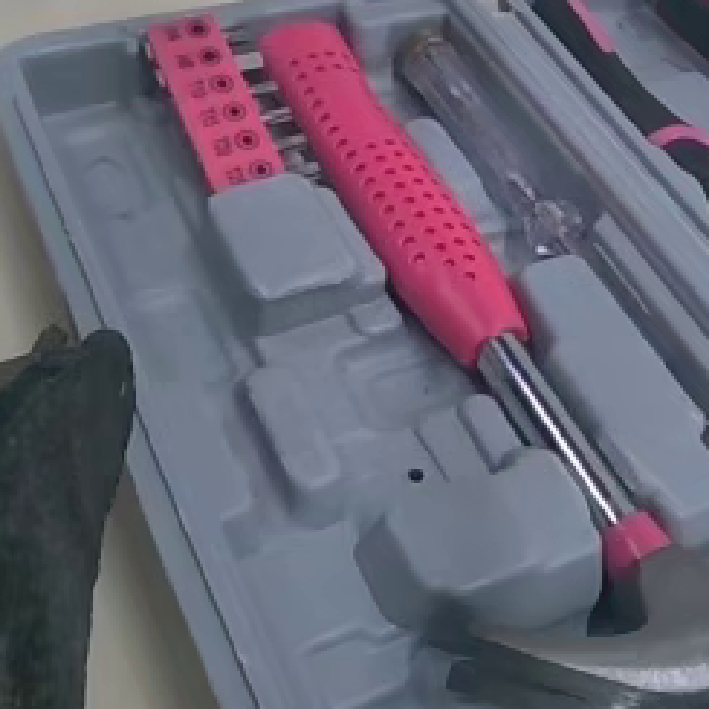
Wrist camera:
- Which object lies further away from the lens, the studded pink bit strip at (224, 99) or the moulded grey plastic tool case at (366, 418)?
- That's the studded pink bit strip.
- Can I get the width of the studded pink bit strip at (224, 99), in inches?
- About 0.7 inches.
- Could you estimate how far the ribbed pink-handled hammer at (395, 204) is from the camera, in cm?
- The ribbed pink-handled hammer at (395, 204) sits about 23.2 centimeters away.
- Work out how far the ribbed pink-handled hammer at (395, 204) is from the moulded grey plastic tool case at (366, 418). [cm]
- Approximately 4.9 centimeters.
